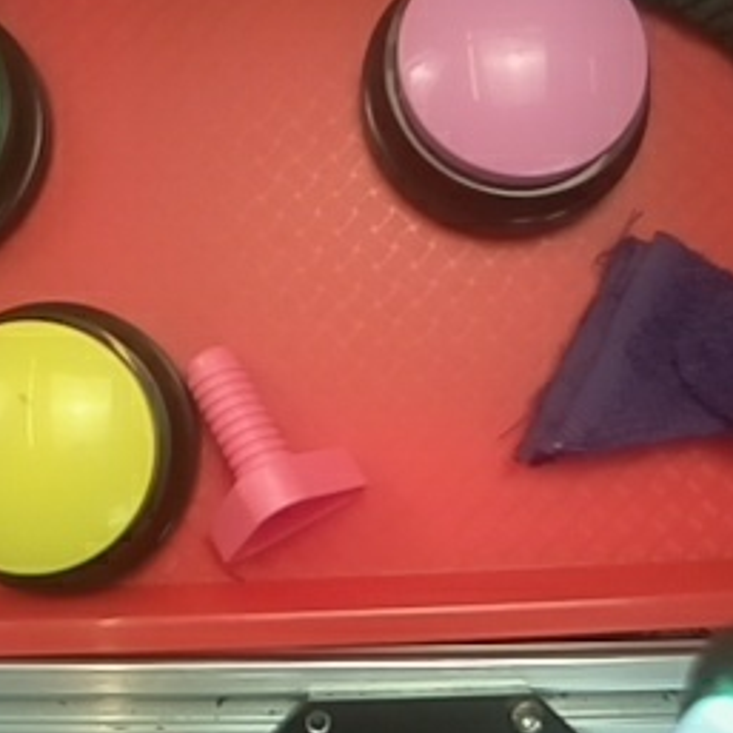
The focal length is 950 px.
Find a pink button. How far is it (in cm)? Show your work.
Pixel: (517, 49)
Edge pixels: (397, 62), (646, 62)
Span in pixels = 646 - 397 = 249 px
Physical span: about 7.1 cm
Distance = focal length * physical span / span in pixels = 950 * 7.1 / 249 = 27.1 cm
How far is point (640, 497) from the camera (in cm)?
29.6
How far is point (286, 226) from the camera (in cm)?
29.6
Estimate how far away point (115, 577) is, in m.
0.29
